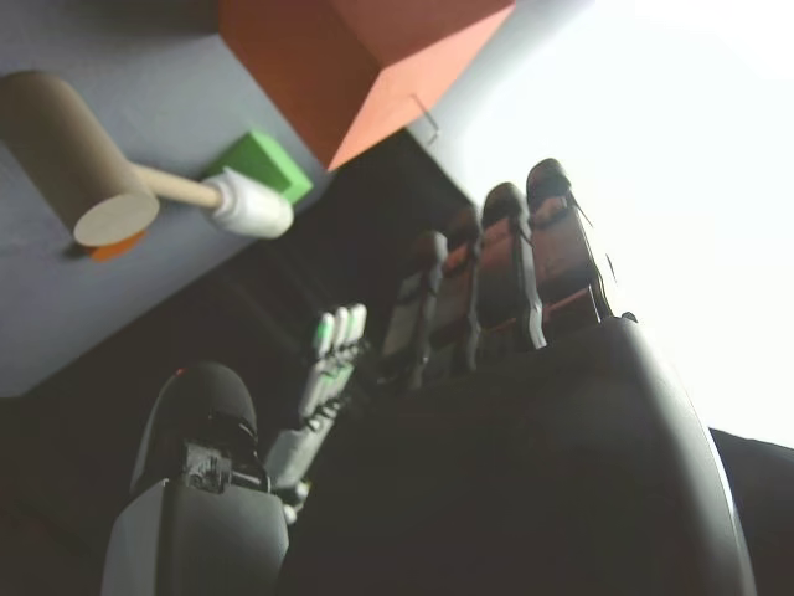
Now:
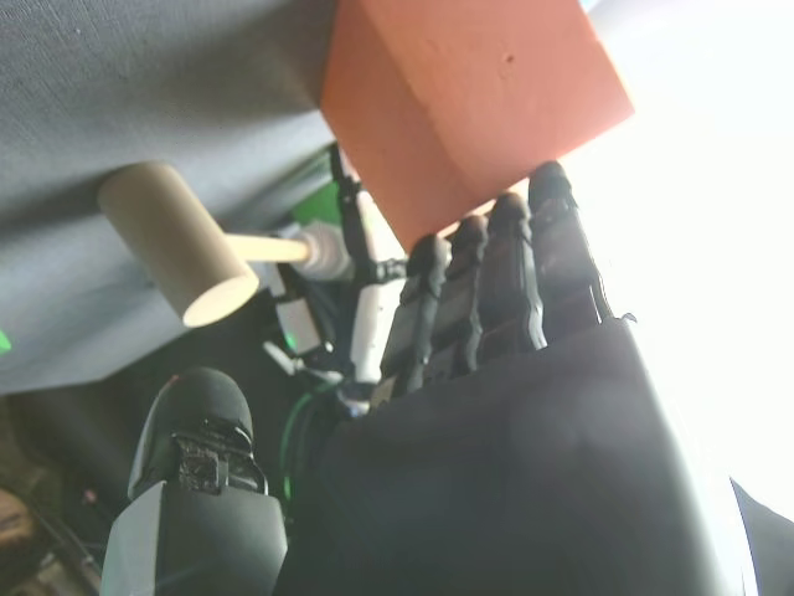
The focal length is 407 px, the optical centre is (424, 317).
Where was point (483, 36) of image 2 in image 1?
out of view
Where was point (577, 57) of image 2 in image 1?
out of view
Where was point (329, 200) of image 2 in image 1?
[245, 154]
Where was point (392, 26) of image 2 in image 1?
out of view
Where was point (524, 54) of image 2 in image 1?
out of view
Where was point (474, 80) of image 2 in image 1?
out of view
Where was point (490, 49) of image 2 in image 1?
out of view
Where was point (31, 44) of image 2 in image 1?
out of view
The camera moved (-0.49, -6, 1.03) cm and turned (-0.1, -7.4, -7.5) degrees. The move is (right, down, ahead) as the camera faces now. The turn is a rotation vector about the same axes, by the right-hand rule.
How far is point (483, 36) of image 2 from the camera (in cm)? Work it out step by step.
Same point in image 1: out of view, so can't triangulate
Depth: about 16.7 cm
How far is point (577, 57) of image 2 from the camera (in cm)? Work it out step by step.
Same point in image 1: out of view, so can't triangulate
Depth: about 17.8 cm
